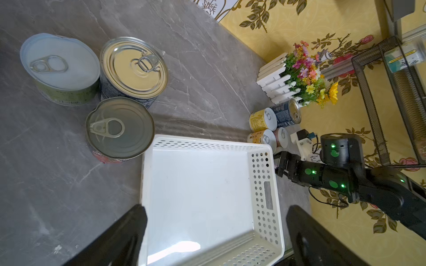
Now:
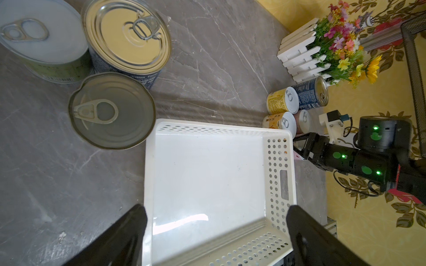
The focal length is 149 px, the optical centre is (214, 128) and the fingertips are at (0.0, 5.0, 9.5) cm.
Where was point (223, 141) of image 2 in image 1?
[211, 155]
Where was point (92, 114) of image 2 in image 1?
[104, 130]
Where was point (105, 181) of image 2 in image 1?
[102, 194]
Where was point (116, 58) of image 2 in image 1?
[124, 86]
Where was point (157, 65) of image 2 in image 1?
[156, 91]
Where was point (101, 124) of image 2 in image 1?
[110, 138]
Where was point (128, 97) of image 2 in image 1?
[133, 116]
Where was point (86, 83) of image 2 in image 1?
[100, 105]
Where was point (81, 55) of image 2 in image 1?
[92, 83]
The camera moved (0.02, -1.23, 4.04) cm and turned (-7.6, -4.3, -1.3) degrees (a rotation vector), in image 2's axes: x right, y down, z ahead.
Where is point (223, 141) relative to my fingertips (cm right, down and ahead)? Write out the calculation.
Match in image 1: (211, 155)
Lens distortion: small
With the camera's turn undone = (211, 155) rotated by (7.6, 4.3, 1.3) degrees = (222, 135)
Shift in y = 135 - 141 = -6 px, too small to triangulate
Depth by eye ≈ 35.3 cm
Right of the camera ≈ 2.2 cm
Down from the camera ≈ 2.7 cm
Offset = (right, down, depth) - fingertips = (2.2, 2.7, 35.3) - (0.0, 5.0, 9.5) = (2.2, -2.3, 25.8) cm
Between the fingers? no
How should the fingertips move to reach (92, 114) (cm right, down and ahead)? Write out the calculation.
Match in image 1: (104, 130)
Lens distortion: small
With the camera's turn undone = (104, 130) rotated by (7.6, 4.3, 1.3) degrees = (120, 108)
Shift in x = 120 - 92 = 28 px
Pixels from centre = 120 - 214 = -94 px
Depth = (focal length * move right - pixels from centre * move ahead) / shift = (149 * 0.02 - (-94) * 4.04) / 28 = (2.98 - (-379.76)) / 28 = 382.74 / 28 = 13.7 cm
Right of the camera = (x - centre x) * depth / focal length = (92 - 214) * 13.7 / 149 = -11.2 cm
Down from the camera = (y - centre y) * depth / focal length = (114 - 128) * 13.7 / 149 = -1.3 cm
Offset = (right, down, depth) - fingertips = (-11.2, -1.3, 13.7) - (0.0, 5.0, 9.5) = (-11.2, -6.3, 4.2) cm
Between the fingers? no
